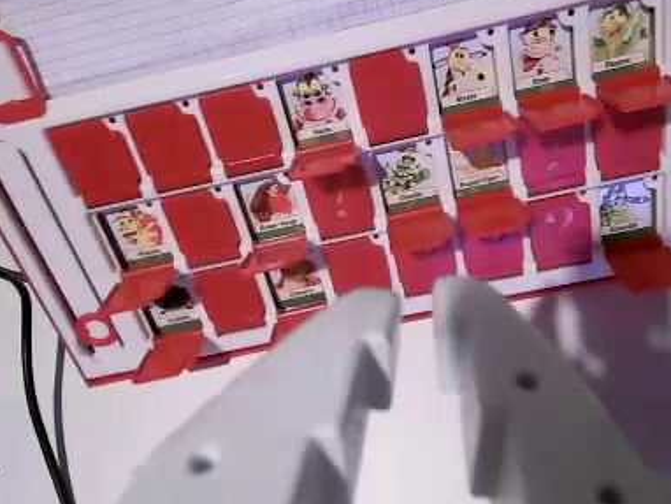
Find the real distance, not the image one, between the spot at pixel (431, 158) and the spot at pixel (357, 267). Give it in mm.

60 mm

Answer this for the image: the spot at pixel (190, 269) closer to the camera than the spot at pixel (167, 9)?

no

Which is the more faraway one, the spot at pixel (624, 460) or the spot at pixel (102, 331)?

the spot at pixel (102, 331)

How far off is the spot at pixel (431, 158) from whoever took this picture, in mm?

260 mm

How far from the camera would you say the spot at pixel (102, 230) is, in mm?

275 mm

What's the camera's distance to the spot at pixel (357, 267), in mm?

279 mm

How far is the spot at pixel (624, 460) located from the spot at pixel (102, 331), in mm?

277 mm

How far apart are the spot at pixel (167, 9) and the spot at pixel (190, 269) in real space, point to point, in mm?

112 mm

